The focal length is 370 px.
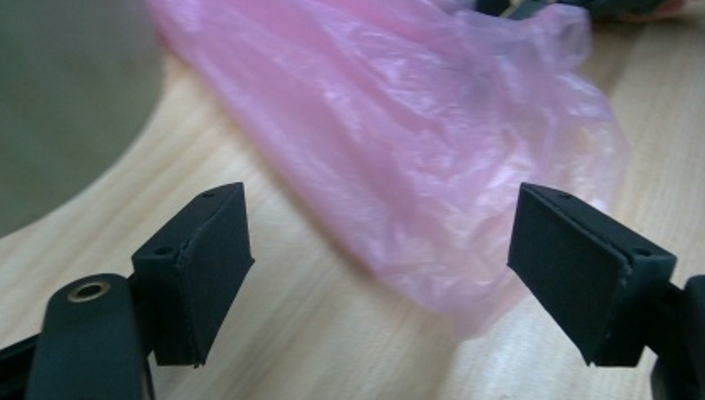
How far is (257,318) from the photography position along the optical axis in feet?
0.389

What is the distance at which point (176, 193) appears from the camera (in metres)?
0.139

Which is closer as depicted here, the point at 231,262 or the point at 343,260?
the point at 231,262

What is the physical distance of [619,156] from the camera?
0.525 feet

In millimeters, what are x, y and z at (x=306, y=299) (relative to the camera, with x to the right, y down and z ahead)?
(-16, 34, 123)

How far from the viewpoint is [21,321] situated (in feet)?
0.368

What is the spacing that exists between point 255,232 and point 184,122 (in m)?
0.064

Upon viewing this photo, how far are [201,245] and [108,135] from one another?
10.6 cm

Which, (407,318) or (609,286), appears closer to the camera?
(609,286)

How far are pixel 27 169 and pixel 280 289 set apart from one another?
98mm

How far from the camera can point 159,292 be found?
0.064 m

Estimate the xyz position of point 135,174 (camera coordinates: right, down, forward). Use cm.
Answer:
(-8.5, -1.0, 14.2)

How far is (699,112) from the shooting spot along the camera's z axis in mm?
184

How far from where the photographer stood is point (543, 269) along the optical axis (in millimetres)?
87

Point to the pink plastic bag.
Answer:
(415, 142)

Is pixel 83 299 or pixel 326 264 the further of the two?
pixel 326 264

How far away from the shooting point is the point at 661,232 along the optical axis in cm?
14.6
